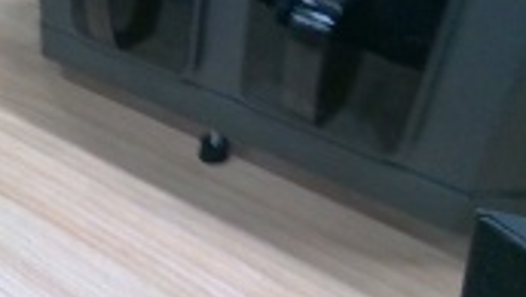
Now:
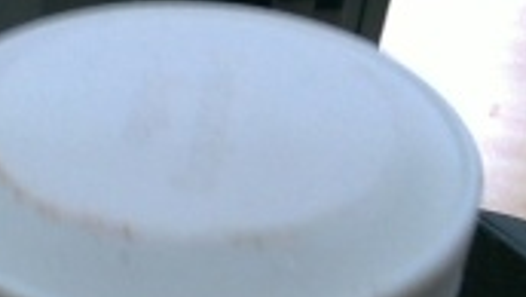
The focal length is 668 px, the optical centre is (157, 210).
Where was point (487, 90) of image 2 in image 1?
out of view
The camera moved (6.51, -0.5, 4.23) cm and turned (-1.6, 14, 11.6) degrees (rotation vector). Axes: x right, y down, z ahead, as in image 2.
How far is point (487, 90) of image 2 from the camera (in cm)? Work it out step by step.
Match in image 1: out of view, so can't triangulate
Depth ≈ 25.9 cm
